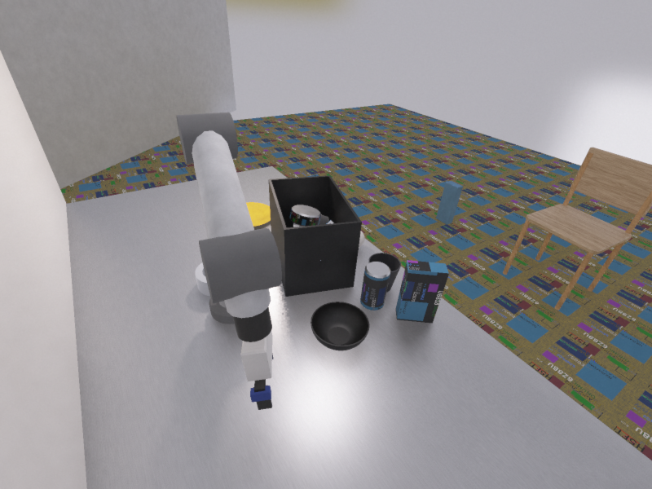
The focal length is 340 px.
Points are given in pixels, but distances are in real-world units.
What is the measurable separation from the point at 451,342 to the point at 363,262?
1.206 ft

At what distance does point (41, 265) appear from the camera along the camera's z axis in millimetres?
707

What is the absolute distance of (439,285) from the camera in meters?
0.81

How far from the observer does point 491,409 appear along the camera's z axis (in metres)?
0.70

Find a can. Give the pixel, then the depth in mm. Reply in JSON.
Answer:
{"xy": [305, 215], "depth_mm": 915}

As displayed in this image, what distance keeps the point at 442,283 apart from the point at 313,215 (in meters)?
0.38

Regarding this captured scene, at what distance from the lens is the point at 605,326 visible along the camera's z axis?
200.7 centimetres

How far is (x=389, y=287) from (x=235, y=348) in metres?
0.44

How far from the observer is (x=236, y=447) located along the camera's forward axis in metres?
0.61

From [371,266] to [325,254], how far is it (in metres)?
0.12

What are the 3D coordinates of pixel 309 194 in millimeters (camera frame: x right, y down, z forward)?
(-55, -165, 1112)

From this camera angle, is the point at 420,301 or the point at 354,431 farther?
the point at 420,301

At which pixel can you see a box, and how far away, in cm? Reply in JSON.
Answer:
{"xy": [420, 291], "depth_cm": 82.8}

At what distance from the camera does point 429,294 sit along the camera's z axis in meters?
0.83

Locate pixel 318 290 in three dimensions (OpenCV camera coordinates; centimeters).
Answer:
(-2.2, 13.1, 96.0)

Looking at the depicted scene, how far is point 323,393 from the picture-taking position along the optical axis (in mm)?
709

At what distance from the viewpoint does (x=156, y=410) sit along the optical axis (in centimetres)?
66.2

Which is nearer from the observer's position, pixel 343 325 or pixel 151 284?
pixel 343 325

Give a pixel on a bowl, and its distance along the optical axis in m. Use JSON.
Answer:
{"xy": [340, 325], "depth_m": 0.859}
